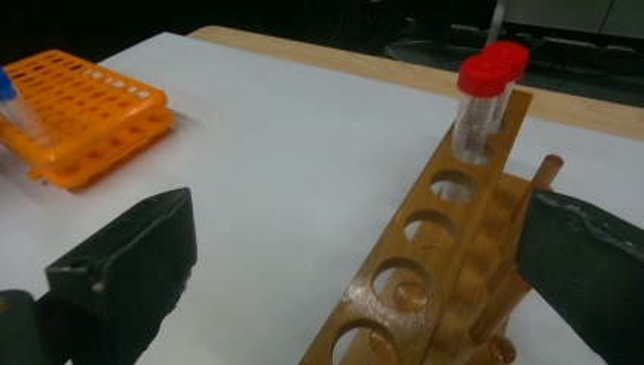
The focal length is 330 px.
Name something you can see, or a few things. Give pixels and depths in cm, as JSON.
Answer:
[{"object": "varnished wooden rack", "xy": [424, 257], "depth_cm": 13.3}]

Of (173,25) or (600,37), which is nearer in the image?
(173,25)

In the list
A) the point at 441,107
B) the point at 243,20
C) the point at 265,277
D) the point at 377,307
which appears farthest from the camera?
the point at 243,20

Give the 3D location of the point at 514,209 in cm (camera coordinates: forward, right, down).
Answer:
(23.0, 13.5, 1.9)

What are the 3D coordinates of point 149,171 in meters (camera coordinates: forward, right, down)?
(0.317, -0.166, -0.011)

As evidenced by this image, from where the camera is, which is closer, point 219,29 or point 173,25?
point 219,29

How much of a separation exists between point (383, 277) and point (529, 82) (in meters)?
1.656

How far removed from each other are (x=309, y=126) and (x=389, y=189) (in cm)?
11.8

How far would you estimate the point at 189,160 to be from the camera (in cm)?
32.4

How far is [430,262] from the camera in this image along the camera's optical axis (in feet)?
0.431

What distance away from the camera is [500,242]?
0.215 meters

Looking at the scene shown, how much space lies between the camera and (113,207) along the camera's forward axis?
11.25 inches

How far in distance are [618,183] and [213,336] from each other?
1.063 feet

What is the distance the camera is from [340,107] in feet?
1.208

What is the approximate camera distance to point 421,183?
0.163m

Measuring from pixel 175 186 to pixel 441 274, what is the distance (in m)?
0.250

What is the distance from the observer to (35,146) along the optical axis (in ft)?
0.903

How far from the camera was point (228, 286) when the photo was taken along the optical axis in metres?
0.225
